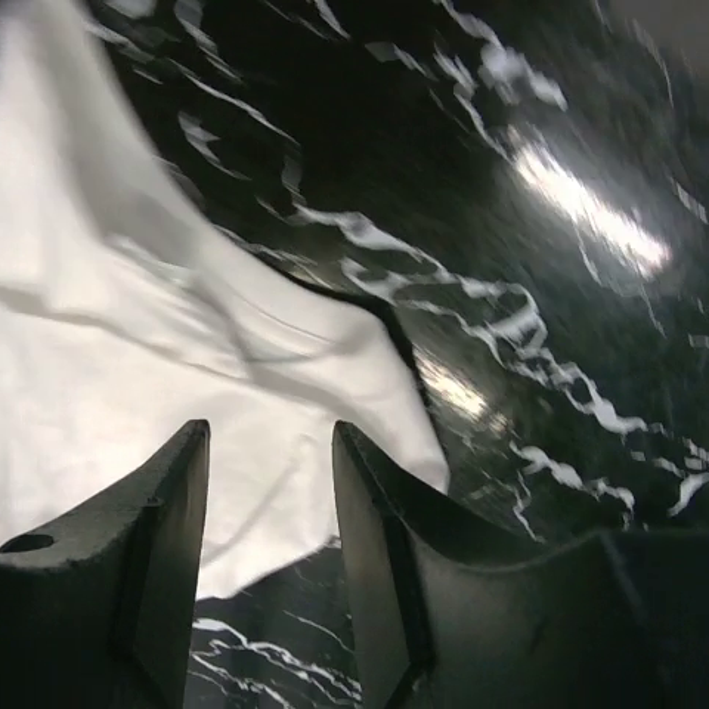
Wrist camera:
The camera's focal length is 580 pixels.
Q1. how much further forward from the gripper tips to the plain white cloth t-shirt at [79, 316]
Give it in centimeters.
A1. 9.4 cm

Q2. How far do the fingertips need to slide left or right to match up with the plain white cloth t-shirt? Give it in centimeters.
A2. Left by 8.3 cm

